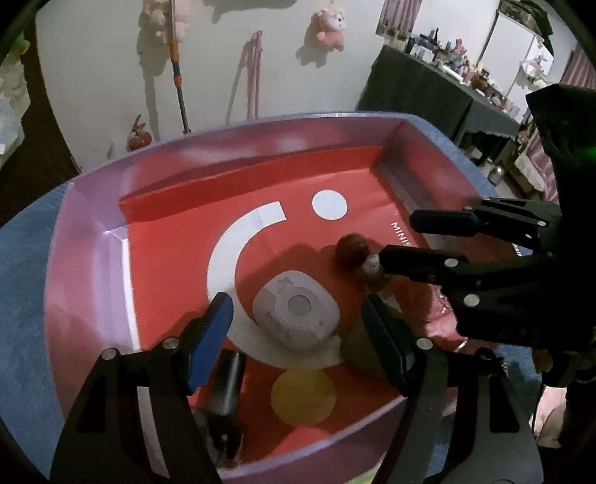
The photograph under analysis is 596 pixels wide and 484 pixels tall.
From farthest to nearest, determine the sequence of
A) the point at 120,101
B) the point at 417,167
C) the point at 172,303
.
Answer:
1. the point at 120,101
2. the point at 417,167
3. the point at 172,303

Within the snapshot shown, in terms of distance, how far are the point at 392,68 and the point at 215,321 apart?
1485 millimetres

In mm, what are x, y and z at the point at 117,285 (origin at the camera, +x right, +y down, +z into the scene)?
(-141, 37, 138)

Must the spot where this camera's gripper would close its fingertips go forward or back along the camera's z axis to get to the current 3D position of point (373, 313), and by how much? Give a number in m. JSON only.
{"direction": "back", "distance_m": 0.033}

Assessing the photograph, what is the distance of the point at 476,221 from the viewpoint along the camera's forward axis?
124 mm

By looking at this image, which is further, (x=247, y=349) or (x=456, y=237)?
(x=456, y=237)

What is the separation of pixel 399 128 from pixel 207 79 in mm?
1046

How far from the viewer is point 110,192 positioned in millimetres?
132

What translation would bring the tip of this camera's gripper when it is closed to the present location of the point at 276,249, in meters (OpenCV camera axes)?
(-0.015, -0.026, 0.045)

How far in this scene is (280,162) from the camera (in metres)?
0.187

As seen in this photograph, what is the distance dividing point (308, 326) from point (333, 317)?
1.8 cm

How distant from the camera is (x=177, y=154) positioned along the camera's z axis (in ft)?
0.464

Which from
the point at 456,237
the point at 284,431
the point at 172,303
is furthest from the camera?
the point at 456,237

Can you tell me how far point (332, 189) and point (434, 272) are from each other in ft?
0.429

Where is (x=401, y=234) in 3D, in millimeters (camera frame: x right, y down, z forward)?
(97, -3, 198)

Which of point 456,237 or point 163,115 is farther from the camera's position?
point 163,115

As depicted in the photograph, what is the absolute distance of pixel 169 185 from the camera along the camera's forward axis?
0.517 ft

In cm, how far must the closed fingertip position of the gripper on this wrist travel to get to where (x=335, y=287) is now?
4.6

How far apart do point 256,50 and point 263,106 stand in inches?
14.11

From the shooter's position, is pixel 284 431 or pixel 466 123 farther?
pixel 466 123

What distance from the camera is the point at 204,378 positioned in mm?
71

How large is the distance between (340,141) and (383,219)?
0.083 metres

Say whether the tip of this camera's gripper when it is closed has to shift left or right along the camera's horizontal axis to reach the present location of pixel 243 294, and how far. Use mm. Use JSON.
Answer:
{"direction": "left", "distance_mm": 36}

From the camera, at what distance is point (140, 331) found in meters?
0.125

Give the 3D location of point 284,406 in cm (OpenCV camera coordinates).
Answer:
(-0.6, 9.3, 10.2)

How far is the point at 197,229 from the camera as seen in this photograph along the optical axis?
0.172 metres

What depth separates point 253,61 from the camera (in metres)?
0.843
